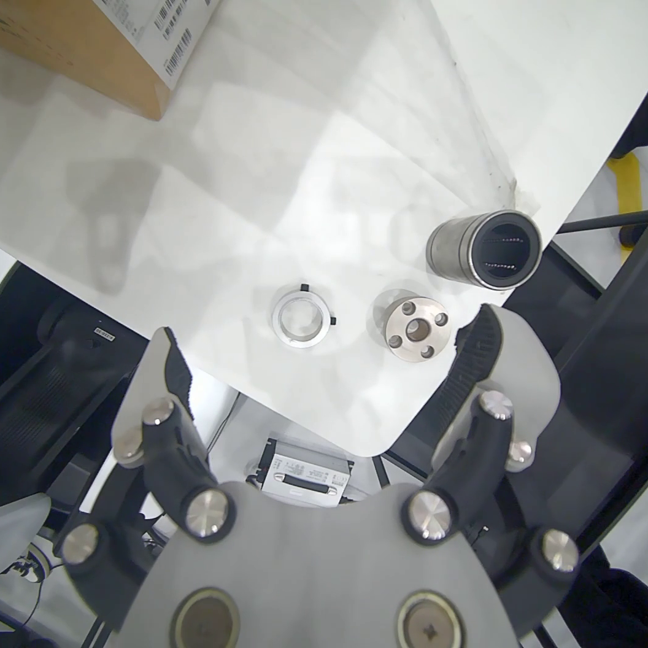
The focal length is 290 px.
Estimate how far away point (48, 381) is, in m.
0.52
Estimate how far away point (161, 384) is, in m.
0.09
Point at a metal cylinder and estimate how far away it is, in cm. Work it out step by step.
Position in the image: (456, 245)
Edge pixels: (479, 214), (489, 289)
Span in the image = sqrt((489 - 479)^2 + (289 - 214)^2) = 76 px
Physical span: about 5.0 cm
Distance from the camera = focal length * physical span / span in the image = 290 * 5.0 / 76 = 19.1 cm
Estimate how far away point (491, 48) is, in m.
0.22
